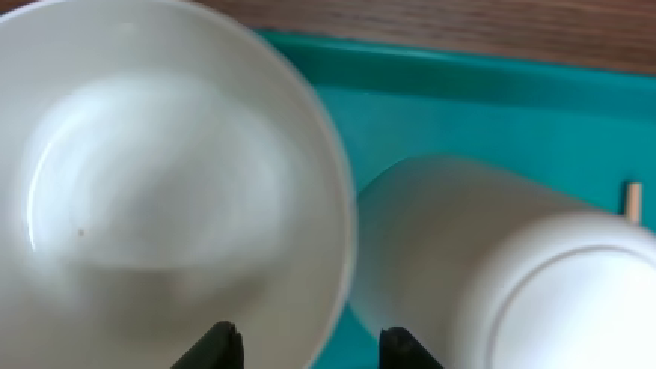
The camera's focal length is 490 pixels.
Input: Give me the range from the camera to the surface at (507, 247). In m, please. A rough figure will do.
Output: 0.10 m
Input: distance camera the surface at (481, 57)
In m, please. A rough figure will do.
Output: 0.16 m
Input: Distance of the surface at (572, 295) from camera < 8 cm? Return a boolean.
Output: False
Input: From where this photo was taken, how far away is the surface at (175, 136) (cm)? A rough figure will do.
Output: 16 cm
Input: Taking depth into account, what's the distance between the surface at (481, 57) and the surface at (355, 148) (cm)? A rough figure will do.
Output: 5 cm
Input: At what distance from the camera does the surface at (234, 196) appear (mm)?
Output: 160 mm
